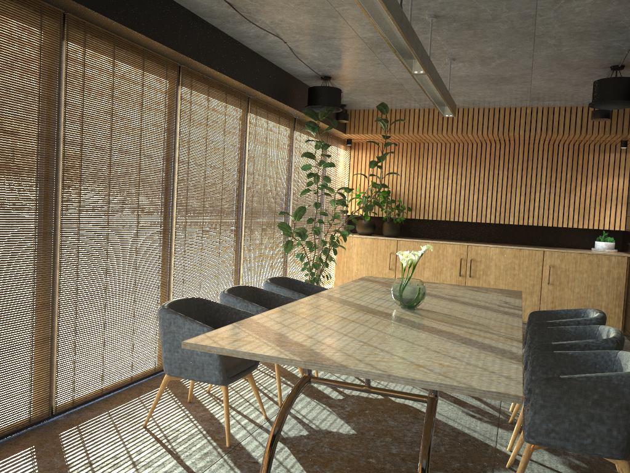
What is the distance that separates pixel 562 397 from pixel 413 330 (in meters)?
1.01

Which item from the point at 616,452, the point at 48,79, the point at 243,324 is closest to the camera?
the point at 616,452

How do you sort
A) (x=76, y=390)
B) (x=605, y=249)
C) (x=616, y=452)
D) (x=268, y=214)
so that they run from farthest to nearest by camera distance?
1. (x=605, y=249)
2. (x=268, y=214)
3. (x=76, y=390)
4. (x=616, y=452)

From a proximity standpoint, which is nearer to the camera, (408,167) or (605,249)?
(605,249)

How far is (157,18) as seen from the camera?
183 inches

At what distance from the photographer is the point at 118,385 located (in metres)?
4.86

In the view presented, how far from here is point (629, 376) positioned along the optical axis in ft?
9.81

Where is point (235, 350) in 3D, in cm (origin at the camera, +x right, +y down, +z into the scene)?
(-44, 62, 298)

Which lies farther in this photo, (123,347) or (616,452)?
(123,347)

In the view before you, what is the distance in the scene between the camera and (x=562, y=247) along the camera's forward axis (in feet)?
31.7

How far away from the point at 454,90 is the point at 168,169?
4365mm

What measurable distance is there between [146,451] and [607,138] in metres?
8.06

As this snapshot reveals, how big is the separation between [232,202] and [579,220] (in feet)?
20.4

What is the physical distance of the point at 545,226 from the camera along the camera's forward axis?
975 centimetres

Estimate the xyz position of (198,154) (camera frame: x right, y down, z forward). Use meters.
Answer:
(-1.24, -0.87, 5.79)

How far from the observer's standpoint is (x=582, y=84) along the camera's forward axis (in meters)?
7.00

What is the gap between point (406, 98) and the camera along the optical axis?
8.39m

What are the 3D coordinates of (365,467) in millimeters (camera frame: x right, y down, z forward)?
(342, 1557, 3677)

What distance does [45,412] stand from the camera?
412 cm

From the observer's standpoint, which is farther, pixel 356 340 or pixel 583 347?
pixel 583 347

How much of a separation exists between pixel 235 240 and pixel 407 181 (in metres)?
4.62

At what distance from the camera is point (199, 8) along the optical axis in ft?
16.4

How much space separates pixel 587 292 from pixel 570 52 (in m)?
4.56
